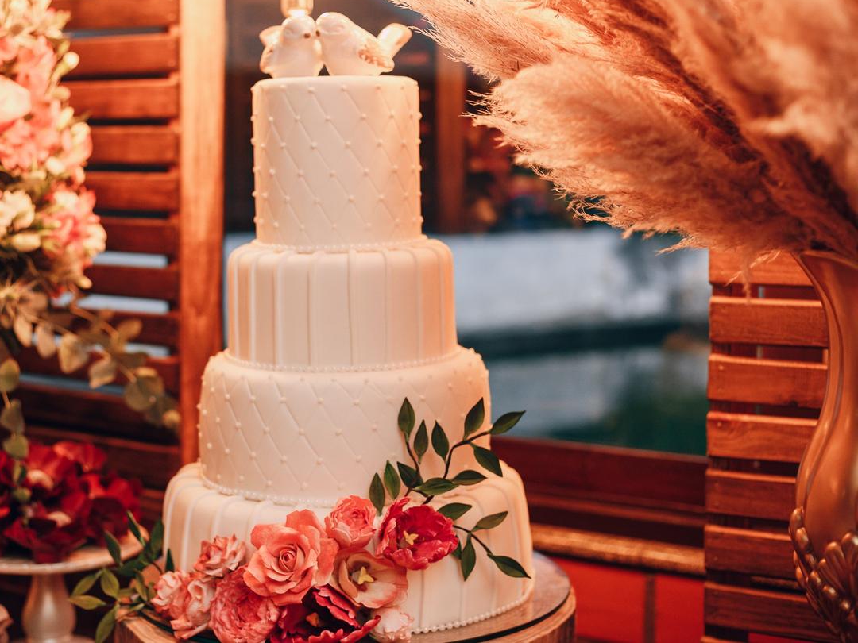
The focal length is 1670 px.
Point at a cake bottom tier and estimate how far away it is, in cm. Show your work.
Location: (425, 588)
Endpoints: (163, 512), (531, 570)
Span in the image = sqrt((531 - 163)^2 + (570 - 512)^2) = 373 px
True span ≈ 34.2 cm
Distance from the camera = focal length * true span / span in the image = 1670 * 34.2 / 373 = 153.1 cm
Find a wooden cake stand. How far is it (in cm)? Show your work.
Location: (506, 625)
Endpoints: (116, 642), (571, 610)
Span in the image = sqrt((571 - 116)^2 + (642 - 610)^2) = 456 px
True span ≈ 41.4 cm
Distance from the camera = focal length * true span / span in the image = 1670 * 41.4 / 456 = 151.6 cm
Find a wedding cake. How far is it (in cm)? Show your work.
Location: (339, 340)
Endpoints: (315, 80), (413, 629)
Span in the image = sqrt((413 - 315)^2 + (629 - 80)^2) = 558 px
True span ≈ 51.0 cm
Distance from the camera = focal length * true span / span in the image = 1670 * 51.0 / 558 = 152.6 cm
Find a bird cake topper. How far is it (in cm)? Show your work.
Location: (330, 48)
Endpoints: (264, 49), (408, 39)
Span in the image = sqrt((408 - 264)^2 + (49 - 39)^2) = 144 px
True span ≈ 13.3 cm
Distance from the camera = focal length * true span / span in the image = 1670 * 13.3 / 144 = 154.2 cm
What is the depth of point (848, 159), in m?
1.10
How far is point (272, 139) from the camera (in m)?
1.54
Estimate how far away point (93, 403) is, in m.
2.11
